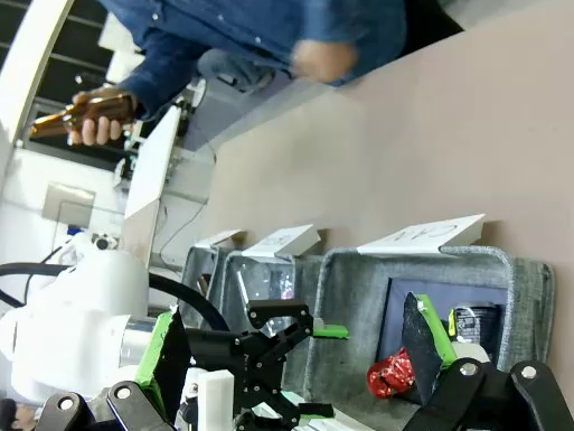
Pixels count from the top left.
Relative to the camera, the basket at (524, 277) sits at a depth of 32.2 cm.
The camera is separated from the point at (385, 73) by 67.3 cm.
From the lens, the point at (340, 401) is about 53.5 cm away.
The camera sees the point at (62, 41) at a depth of 462.2 cm.
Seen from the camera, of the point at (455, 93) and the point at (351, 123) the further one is the point at (351, 123).
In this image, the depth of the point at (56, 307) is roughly 36.7 cm.
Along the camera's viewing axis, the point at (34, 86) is 449.6 cm out.
